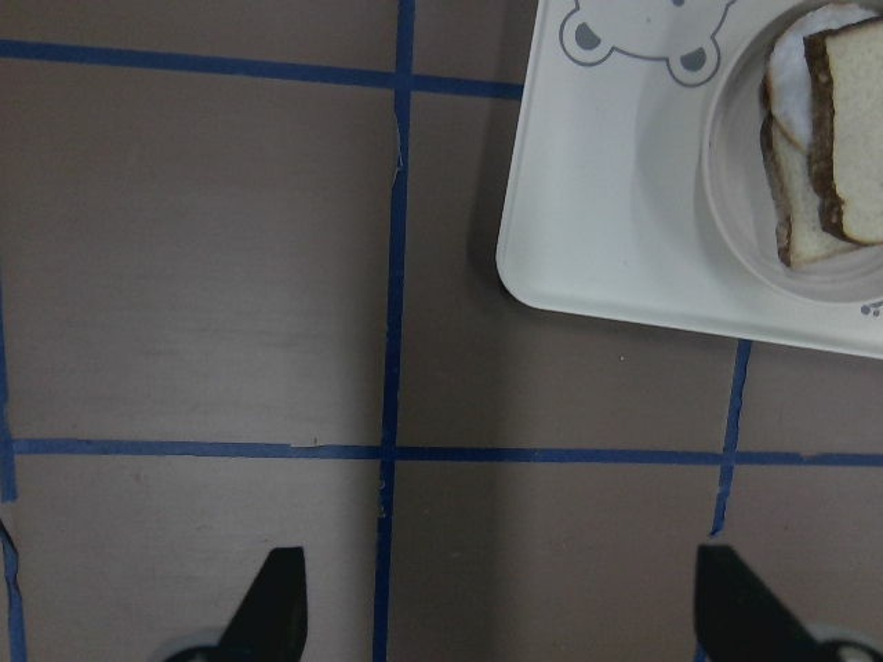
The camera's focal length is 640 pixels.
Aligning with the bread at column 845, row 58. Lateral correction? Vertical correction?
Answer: 8.2 inches right; 7.4 inches up.
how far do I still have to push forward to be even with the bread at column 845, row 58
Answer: Around 8.6 inches.
